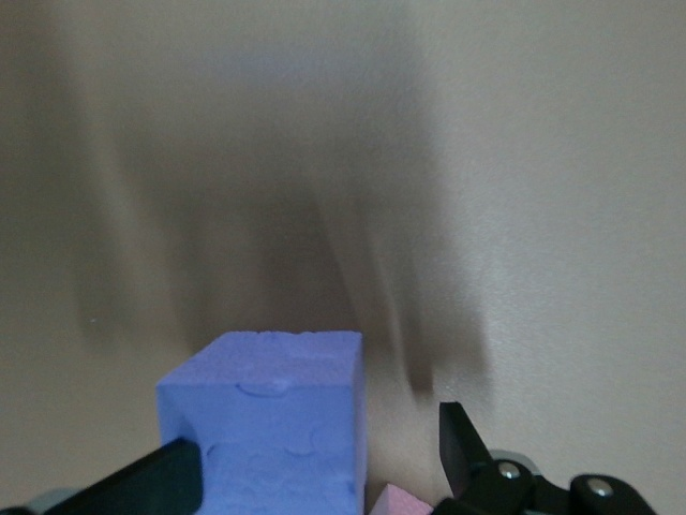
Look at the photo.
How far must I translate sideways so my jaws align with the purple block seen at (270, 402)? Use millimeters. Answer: 10 mm to the left.
